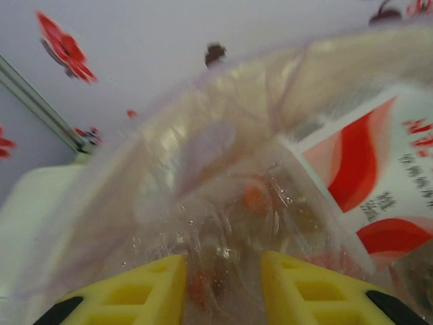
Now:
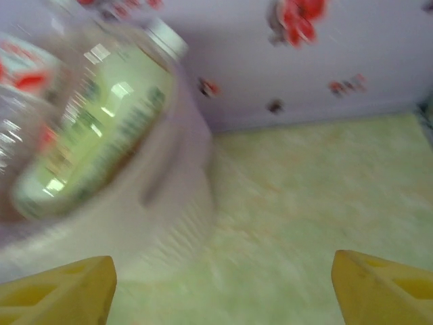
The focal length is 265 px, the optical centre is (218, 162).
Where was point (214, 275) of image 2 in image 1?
out of view
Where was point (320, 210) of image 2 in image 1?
out of view
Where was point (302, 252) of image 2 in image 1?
out of view
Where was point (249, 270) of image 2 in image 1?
out of view
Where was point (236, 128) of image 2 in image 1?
out of view
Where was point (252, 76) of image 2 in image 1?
out of view
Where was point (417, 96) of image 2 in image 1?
out of view
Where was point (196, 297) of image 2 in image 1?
out of view
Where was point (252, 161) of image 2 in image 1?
out of view
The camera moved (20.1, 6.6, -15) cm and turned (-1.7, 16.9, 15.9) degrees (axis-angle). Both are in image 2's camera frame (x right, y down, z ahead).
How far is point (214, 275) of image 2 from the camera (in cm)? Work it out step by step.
In image 1: out of view, so can't triangulate
Depth by eye ≈ 42.3 cm
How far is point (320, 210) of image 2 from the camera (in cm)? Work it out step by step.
In image 1: out of view, so can't triangulate
Depth by eye ≈ 44.7 cm
